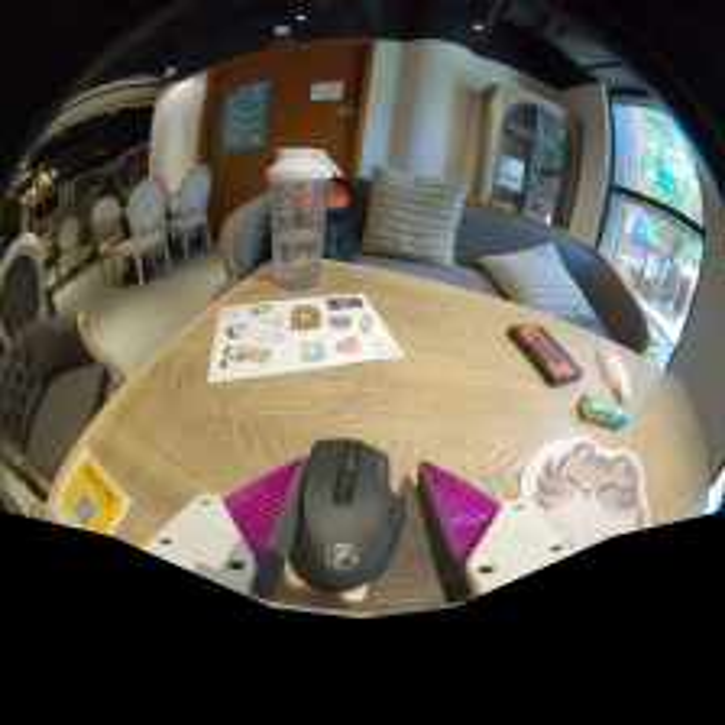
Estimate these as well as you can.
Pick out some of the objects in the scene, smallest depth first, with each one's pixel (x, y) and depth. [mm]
- cat shaped coaster: [202, 538]; 69 mm
- cat shaped coaster: [519, 542]; 71 mm
- clear plastic bottle: [299, 179]; 315 mm
- white sticker sheet: [263, 338]; 335 mm
- striped pillow: [535, 279]; 999 mm
- black backpack: [338, 241]; 1067 mm
- striped pillow: [409, 215]; 1114 mm
- gray sofa: [483, 228]; 1129 mm
- white dining chair: [137, 254]; 1733 mm
- white dining chair: [192, 192]; 2088 mm

